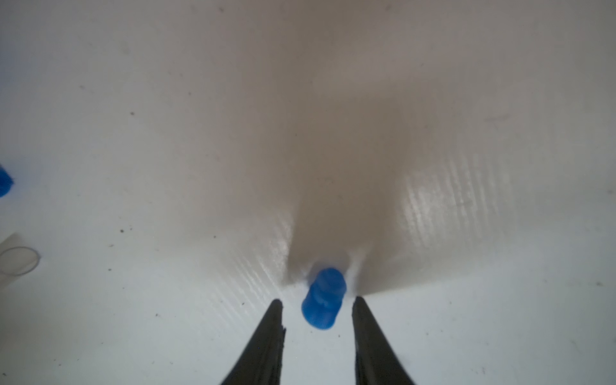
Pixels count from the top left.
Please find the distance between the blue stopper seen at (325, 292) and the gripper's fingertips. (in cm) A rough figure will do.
The gap is 1 cm.
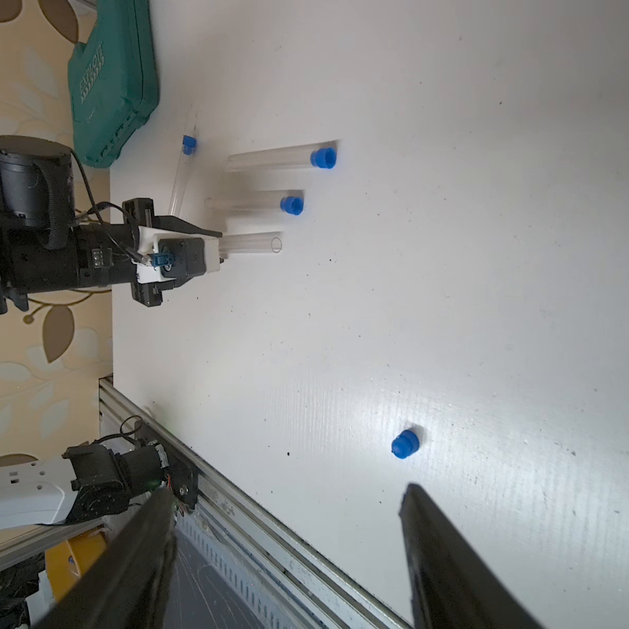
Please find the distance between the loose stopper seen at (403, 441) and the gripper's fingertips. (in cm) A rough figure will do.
The gap is 20 cm.
